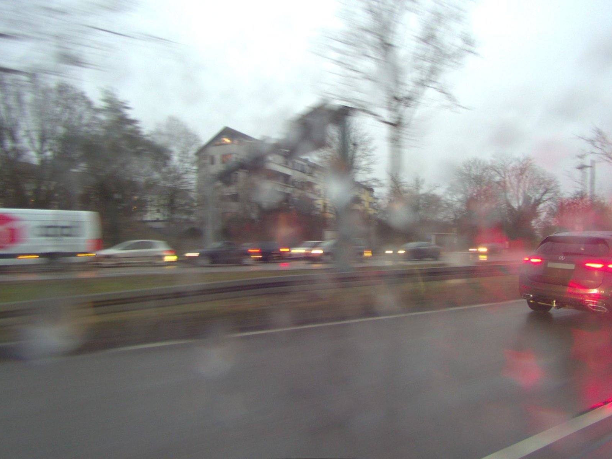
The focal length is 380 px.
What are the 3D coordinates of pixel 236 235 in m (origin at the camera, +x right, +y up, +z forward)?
(-8.29, -0.70, 45.23)

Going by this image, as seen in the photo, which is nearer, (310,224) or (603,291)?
(603,291)

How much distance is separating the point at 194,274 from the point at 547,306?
9091mm

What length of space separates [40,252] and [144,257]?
216 inches

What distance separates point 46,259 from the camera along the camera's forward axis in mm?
16520

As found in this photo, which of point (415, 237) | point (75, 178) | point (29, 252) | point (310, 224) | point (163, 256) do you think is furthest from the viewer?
point (415, 237)

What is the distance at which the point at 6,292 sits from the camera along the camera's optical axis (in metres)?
8.67

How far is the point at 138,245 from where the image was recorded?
70.3 feet

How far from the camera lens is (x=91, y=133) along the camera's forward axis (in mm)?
29229

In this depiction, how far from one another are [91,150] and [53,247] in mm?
19189

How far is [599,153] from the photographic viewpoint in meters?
26.4

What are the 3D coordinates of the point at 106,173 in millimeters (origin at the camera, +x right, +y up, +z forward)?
(-16424, 4459, 31610)

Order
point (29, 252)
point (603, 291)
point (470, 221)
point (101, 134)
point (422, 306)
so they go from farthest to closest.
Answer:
1. point (470, 221)
2. point (101, 134)
3. point (29, 252)
4. point (422, 306)
5. point (603, 291)

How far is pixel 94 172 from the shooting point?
35.1 m

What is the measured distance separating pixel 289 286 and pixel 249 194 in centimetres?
3646

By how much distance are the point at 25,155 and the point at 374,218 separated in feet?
126

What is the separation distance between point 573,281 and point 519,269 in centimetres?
82

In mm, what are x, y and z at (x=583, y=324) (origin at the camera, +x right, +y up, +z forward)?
(4207, -1385, 5563)

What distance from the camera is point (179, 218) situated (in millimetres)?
54286

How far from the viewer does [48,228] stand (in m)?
16.7

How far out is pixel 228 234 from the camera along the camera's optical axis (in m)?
46.4

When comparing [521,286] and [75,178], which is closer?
[521,286]

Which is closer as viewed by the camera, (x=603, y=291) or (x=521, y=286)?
(x=603, y=291)
